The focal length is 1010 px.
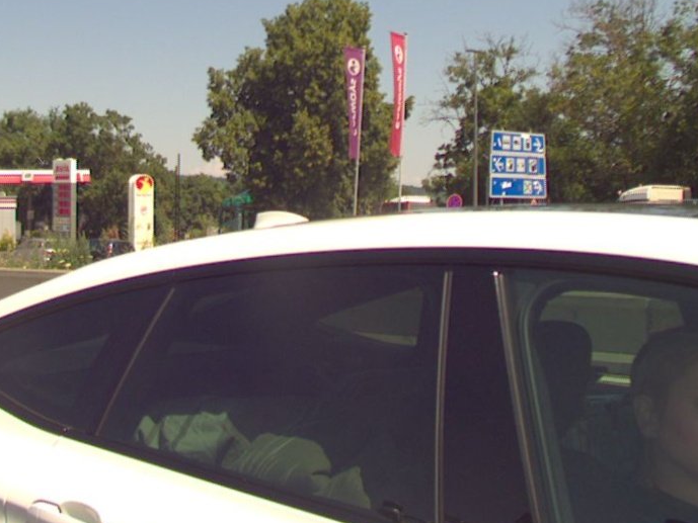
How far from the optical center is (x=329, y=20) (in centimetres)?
3988

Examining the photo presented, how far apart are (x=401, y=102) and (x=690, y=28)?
1268cm

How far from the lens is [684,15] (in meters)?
46.3

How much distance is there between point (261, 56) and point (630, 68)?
2204cm

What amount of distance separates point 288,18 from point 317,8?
1907 mm

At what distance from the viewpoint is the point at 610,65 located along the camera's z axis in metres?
47.4

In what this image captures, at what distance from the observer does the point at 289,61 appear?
38.1 metres

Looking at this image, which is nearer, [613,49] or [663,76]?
[663,76]

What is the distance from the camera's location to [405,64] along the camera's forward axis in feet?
116

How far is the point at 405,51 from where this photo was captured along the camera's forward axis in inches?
1382

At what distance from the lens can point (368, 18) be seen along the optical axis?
40303mm

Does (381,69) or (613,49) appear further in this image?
(613,49)

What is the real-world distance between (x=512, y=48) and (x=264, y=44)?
779 inches

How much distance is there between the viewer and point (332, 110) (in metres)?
37.8

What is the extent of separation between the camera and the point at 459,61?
59514 millimetres

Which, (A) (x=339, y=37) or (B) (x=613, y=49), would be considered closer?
(A) (x=339, y=37)

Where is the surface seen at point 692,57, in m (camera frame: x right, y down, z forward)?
(14.60, -8.66, 46.23)

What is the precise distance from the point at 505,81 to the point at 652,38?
13.1m

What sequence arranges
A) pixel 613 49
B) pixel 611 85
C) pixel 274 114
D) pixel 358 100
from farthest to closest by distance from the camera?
pixel 613 49 → pixel 611 85 → pixel 274 114 → pixel 358 100

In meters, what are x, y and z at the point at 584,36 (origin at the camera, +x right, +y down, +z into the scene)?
(11.44, -10.84, 51.98)

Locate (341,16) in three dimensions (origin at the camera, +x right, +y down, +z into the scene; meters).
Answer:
(-0.34, -9.37, 39.76)

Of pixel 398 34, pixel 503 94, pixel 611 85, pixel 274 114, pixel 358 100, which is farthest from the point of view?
pixel 503 94

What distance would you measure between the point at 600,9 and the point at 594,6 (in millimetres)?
393
